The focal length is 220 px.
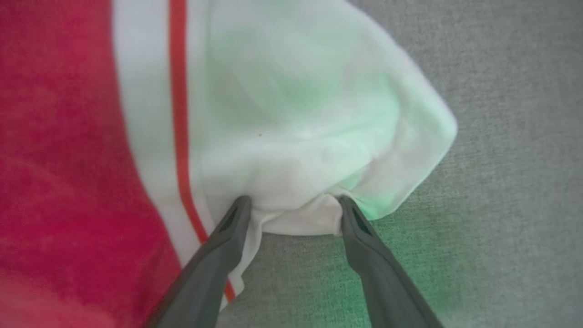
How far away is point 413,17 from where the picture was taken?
4.17 inches

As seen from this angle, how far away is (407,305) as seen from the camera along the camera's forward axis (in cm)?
5.9

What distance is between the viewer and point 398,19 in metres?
0.106

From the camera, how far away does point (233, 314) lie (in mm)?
98

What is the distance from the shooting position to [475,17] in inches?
4.11
